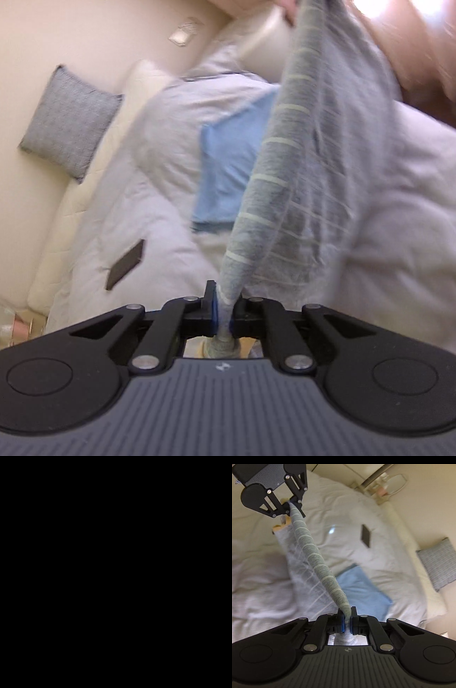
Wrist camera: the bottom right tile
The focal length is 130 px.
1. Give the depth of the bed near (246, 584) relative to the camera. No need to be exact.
About 27 cm.
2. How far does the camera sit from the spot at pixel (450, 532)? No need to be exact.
92 cm from the camera.
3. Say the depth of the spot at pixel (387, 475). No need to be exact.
The spot at pixel (387, 475) sits about 157 cm away.
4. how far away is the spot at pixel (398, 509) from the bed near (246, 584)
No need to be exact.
My estimate is 175 cm.
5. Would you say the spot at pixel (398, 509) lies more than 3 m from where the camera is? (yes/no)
No.
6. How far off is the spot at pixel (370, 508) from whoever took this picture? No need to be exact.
Estimated at 97 cm.
